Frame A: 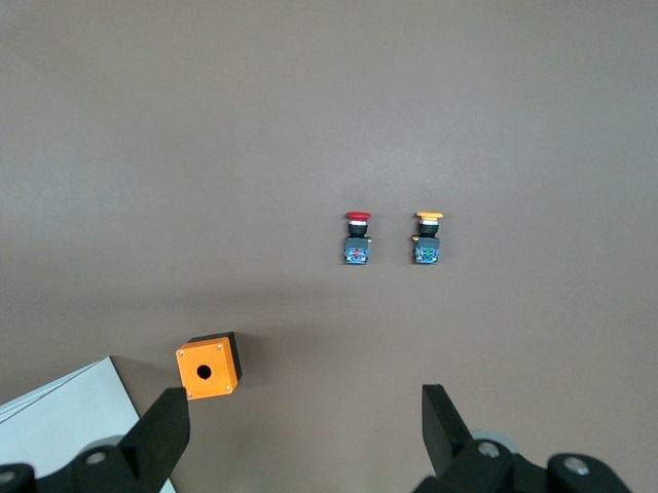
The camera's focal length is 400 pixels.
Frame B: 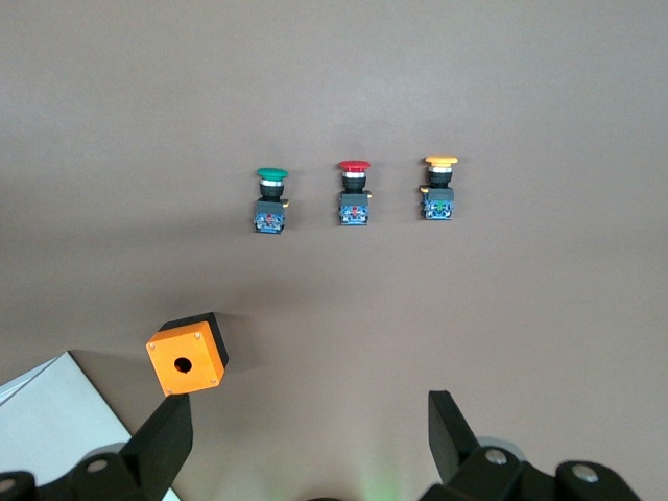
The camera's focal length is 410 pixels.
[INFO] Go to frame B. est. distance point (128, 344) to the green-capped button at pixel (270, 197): 29.2 cm
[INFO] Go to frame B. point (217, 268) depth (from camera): 53.6 cm
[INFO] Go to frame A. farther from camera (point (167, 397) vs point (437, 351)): point (437, 351)
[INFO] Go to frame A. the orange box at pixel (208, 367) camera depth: 59.7 cm
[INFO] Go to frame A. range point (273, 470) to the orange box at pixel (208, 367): 22.4 cm
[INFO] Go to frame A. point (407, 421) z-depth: 64.9 cm
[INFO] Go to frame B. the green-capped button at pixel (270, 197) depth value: 49.6 cm
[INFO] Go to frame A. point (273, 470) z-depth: 66.3 cm
